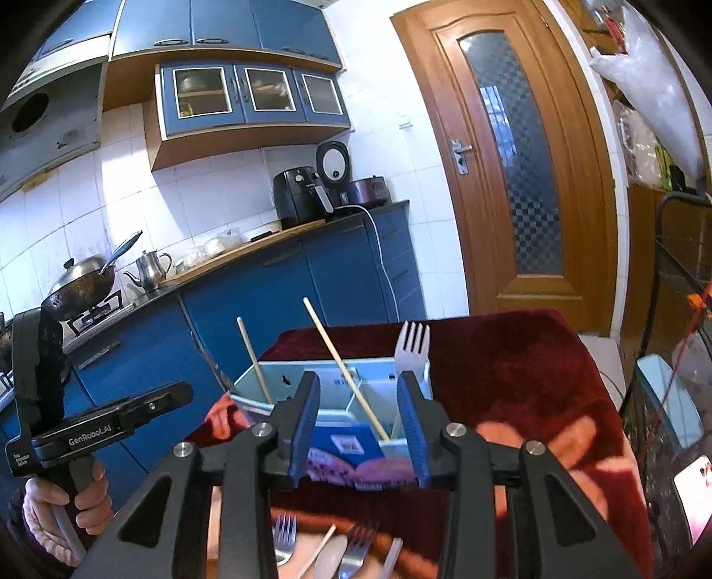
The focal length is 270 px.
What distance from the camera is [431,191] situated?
1330 millimetres

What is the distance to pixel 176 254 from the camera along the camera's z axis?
1.014m

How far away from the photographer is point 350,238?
3.735 ft

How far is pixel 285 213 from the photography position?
119.6 cm

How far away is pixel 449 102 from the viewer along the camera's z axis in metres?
0.996

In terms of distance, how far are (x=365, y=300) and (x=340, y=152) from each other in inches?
36.30

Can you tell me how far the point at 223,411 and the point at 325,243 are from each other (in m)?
0.776

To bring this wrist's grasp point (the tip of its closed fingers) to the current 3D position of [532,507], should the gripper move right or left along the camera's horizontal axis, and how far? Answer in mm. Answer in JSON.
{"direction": "right", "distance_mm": 43}

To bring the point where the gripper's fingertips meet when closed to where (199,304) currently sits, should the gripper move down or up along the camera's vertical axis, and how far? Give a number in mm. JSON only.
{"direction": "up", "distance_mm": 51}

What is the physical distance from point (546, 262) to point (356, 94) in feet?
4.647

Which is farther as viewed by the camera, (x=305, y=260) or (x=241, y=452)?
(x=305, y=260)

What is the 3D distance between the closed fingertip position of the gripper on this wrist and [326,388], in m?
0.145

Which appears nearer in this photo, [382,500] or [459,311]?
[382,500]

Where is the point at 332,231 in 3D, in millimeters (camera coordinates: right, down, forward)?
(-98, -309, 1055)

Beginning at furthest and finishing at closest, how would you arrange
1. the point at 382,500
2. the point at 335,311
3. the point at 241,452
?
the point at 335,311, the point at 382,500, the point at 241,452

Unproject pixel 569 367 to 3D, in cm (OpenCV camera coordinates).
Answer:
(27.1, 7.3, 26.4)

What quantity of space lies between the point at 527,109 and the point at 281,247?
49.03 inches

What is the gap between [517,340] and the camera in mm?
359

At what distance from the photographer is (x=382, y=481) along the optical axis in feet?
0.678

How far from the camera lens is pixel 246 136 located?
100.7 centimetres

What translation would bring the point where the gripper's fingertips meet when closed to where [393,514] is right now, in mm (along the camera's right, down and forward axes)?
(31, 142, 58)

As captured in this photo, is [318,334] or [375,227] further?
[375,227]

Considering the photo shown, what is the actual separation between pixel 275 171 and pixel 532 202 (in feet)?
4.472

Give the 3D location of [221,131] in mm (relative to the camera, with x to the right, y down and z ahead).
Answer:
(-551, -726, 837)

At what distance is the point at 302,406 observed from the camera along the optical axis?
0.304 ft

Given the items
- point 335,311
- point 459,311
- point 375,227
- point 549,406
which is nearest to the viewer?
point 549,406

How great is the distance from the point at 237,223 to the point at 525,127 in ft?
4.827
